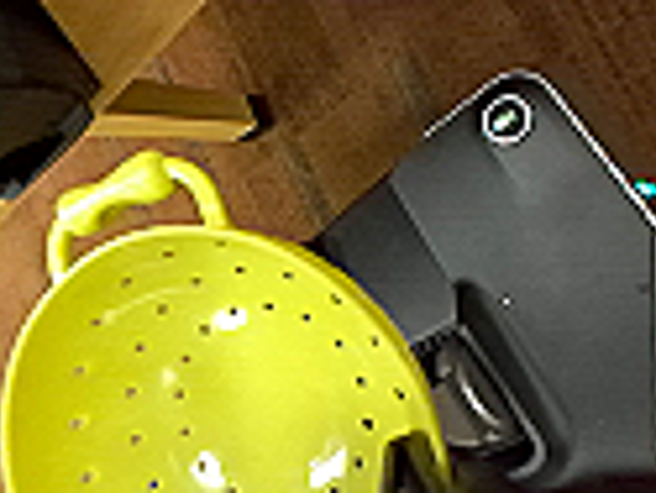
> is the point at 611,411 behind the yellow colander seen at 212,374 depth-wise
Yes
> is the point at 364,165 behind the point at 653,144 depth-wise
Yes
> is the point at 207,254 behind the point at 254,201 depth-wise
No
> is the point at 348,317 behind the point at 511,154 depth-wise
No
